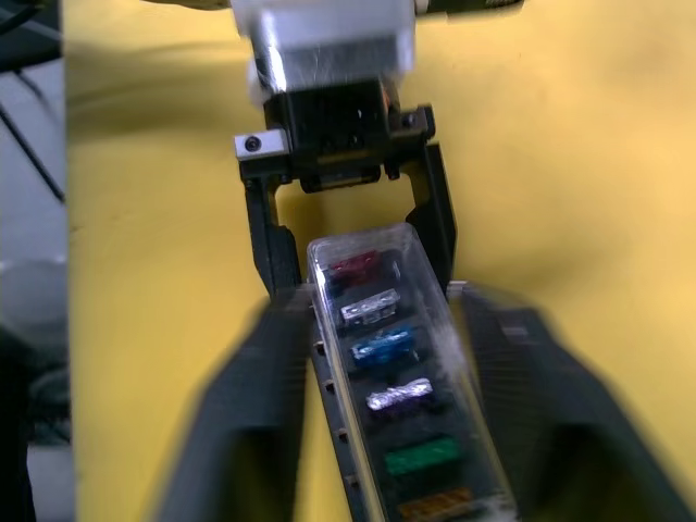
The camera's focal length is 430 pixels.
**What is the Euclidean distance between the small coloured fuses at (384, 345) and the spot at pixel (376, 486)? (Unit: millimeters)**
around 40 mm

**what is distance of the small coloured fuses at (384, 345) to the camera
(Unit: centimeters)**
around 13.6 cm

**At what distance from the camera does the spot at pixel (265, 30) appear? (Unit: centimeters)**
around 10.4 cm

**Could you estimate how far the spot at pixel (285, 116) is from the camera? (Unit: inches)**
around 6.1 in

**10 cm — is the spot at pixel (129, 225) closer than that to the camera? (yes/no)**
no

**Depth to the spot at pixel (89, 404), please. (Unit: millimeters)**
around 166 mm

